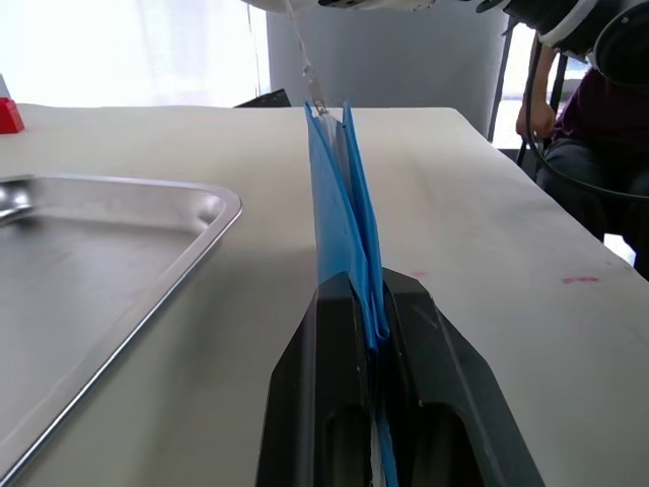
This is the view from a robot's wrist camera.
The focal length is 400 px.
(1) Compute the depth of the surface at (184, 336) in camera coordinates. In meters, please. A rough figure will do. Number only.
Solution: 0.19
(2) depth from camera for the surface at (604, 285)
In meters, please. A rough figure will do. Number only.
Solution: 0.22
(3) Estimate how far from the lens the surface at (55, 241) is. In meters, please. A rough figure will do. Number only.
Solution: 0.28
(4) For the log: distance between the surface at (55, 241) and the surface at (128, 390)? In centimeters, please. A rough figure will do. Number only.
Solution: 17
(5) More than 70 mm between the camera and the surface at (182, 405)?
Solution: Yep.
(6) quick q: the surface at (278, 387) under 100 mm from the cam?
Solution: Yep.
